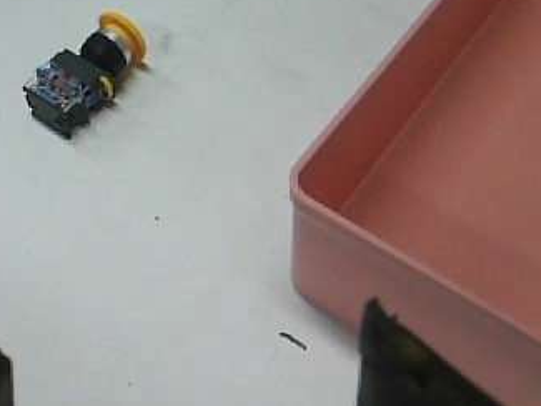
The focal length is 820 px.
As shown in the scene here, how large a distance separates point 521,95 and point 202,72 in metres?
0.194

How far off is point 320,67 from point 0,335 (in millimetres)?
257

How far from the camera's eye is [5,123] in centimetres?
48.3

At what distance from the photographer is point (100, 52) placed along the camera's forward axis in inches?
19.03

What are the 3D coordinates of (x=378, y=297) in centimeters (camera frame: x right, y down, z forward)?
(4.8, 4.2, 38.4)

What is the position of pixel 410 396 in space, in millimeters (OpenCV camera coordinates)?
(15, 21, 95)

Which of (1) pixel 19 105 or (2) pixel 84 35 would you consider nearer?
(1) pixel 19 105

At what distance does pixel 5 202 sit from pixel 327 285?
0.188m

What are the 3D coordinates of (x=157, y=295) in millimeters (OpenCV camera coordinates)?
(-60, 49, 435)

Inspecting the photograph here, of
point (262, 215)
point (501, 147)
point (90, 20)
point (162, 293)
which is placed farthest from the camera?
point (90, 20)

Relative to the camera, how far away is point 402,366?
0.329 ft

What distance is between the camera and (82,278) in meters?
0.435

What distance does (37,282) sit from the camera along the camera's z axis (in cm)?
43.1

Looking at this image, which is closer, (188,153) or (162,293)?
(162,293)

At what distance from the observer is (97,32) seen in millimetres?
490

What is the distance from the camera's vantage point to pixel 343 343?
43.2 cm

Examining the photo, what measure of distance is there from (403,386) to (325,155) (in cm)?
29.3

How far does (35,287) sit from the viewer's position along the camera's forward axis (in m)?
0.429

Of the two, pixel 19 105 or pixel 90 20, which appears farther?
pixel 90 20

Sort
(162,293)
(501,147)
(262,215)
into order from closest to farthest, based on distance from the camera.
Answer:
1. (162,293)
2. (262,215)
3. (501,147)

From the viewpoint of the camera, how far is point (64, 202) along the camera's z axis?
0.458 m

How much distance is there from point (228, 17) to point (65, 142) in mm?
144

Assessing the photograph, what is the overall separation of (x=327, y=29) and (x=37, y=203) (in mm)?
223
